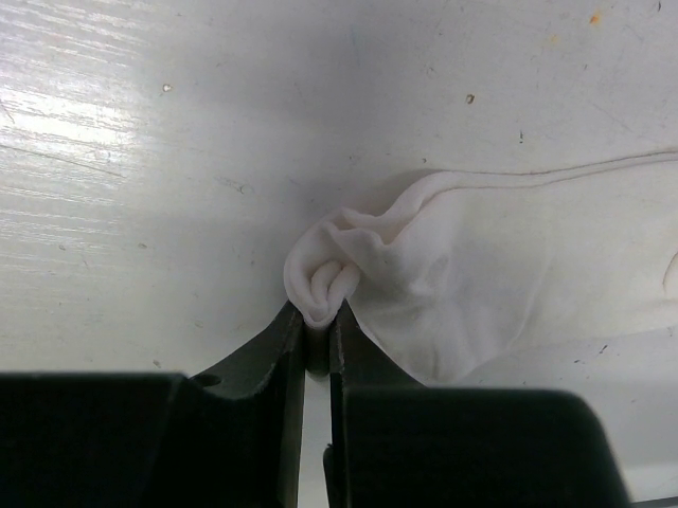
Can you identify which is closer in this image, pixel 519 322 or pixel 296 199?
pixel 296 199

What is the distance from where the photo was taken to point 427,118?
0.421 ft

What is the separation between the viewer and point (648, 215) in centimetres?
17.1

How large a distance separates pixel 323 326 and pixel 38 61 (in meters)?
0.10

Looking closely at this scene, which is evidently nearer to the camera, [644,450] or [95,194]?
[95,194]

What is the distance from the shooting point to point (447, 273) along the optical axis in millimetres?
161

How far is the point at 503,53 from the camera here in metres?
0.12

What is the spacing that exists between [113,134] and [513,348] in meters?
0.19

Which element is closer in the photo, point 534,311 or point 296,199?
point 296,199

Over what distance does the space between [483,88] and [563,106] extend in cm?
3.2

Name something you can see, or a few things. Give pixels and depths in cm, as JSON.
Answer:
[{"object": "plain white fabric sock", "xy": [477, 275], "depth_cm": 16.8}]

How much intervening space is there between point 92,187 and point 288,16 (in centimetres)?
7.1

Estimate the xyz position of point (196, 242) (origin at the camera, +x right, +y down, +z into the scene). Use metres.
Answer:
(-0.045, -0.004, 0.132)

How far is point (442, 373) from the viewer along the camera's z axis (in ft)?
0.62

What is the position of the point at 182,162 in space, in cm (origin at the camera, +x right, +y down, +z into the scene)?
(-4.4, -2.7, 11.8)

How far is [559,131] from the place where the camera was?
0.467 ft

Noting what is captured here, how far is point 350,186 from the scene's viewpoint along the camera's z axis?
0.442 ft

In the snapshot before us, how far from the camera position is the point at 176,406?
0.108 feet
